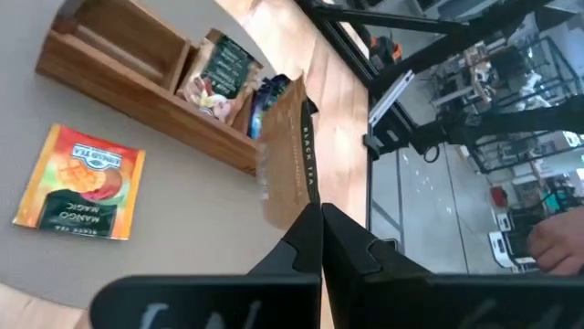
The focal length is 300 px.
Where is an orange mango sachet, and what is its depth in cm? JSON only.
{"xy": [79, 183], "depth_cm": 21.1}
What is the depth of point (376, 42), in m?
2.10
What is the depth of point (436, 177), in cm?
385.7
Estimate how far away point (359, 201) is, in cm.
51.2
